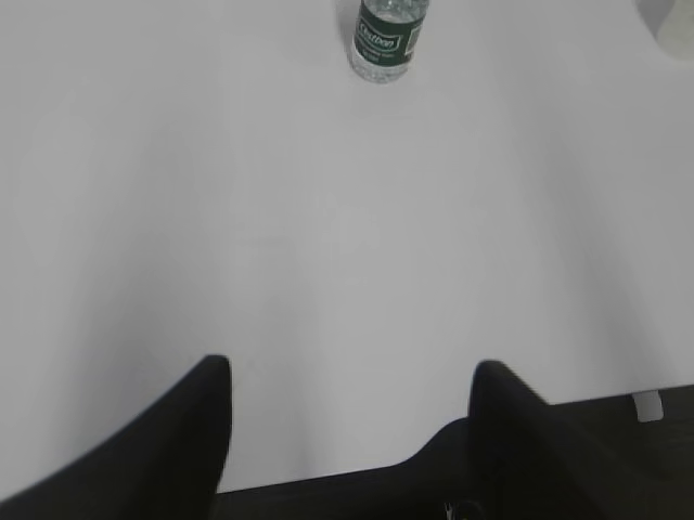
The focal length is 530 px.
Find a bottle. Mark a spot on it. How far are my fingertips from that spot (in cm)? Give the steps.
Where the fingertips would meet: at (357, 382), depth ≈ 12.0 cm
Bottle: at (388, 24), depth ≈ 44.4 cm
Ahead = object depth − fingertip depth = 44.4 − 12.0 = 32.4 cm
Right of the fingertips ≈ 3.2 cm
Down from the fingertips ≈ -21.2 cm
Straight-line distance = √(ahead² + right² + down²) = √(32.4² + 3.2² + (-21.2)²) = 38.9 cm
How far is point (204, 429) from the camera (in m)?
0.099
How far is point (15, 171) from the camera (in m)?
0.431
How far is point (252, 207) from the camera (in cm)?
44.1
